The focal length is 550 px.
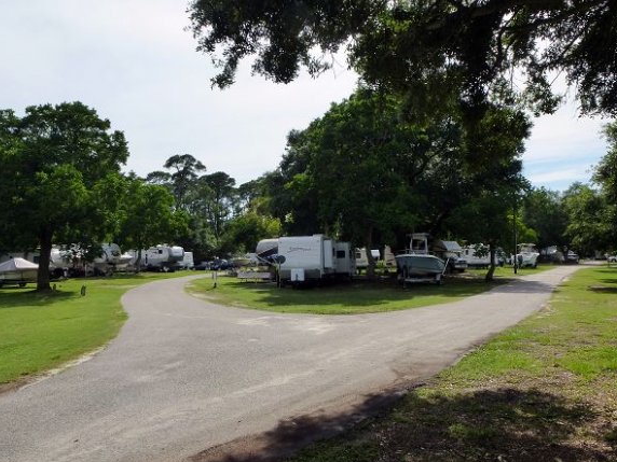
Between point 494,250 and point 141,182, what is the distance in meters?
39.0

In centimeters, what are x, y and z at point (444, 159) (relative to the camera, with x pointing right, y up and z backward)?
(874, 455, -3482)

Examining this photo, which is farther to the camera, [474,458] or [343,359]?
[343,359]

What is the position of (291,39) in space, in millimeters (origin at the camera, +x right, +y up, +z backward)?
(-229, 2642, -7518)

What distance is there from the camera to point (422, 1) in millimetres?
8486

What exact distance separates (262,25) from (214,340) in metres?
7.23

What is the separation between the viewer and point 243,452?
16.9 feet

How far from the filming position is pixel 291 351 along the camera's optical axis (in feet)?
34.5

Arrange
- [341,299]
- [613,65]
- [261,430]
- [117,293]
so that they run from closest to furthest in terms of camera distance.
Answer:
[261,430] < [613,65] < [341,299] < [117,293]

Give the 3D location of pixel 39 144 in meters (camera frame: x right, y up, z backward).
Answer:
(-15.79, 5.06, -32.21)

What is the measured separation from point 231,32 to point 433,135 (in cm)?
2834

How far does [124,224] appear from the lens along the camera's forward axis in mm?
53440

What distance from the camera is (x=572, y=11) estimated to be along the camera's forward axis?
7.06m

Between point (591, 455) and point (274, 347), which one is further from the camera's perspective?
point (274, 347)

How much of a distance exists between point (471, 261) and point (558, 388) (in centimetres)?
5336

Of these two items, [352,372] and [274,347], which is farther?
[274,347]

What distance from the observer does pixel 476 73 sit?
8339mm

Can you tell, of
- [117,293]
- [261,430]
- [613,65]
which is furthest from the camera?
[117,293]

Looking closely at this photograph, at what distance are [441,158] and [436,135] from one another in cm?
170

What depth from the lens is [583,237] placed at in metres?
29.8

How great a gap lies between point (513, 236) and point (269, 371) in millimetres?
28111

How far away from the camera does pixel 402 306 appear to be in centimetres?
1897

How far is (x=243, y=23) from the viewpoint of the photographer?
23.5 feet
